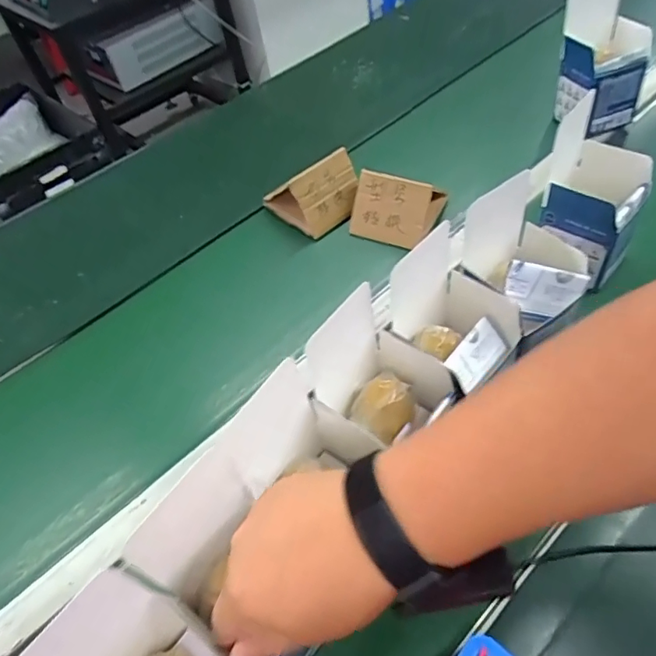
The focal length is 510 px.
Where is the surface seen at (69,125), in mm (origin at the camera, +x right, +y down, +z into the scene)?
(-1023, -801, 2030)

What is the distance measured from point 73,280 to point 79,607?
51.5 cm

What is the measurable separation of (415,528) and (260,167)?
882 millimetres

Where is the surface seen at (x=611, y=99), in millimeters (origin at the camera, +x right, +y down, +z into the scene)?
(394, -318, 713)

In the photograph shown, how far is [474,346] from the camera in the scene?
44.9 centimetres

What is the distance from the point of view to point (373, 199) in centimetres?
66.6

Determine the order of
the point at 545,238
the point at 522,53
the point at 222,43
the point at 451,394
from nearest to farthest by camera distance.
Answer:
the point at 451,394, the point at 545,238, the point at 522,53, the point at 222,43

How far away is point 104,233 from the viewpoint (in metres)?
0.788

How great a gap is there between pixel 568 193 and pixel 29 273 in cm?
69.3

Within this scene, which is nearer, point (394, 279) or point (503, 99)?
point (394, 279)

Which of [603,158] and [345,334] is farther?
[603,158]

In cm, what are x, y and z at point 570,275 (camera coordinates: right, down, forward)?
(21.6, -4.7, 45.6)

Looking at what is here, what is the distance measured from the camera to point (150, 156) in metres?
0.922

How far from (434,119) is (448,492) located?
1130 millimetres

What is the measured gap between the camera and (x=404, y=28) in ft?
3.529

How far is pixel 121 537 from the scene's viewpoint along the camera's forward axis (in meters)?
0.463

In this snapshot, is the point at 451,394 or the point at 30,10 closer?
the point at 451,394

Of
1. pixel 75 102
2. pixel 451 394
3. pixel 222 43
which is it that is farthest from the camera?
pixel 75 102

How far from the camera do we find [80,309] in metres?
0.673

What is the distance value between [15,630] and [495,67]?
1131 millimetres

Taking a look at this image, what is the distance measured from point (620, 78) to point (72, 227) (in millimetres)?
805

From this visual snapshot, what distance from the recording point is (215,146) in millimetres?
967

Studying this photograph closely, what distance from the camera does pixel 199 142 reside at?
3.156 feet
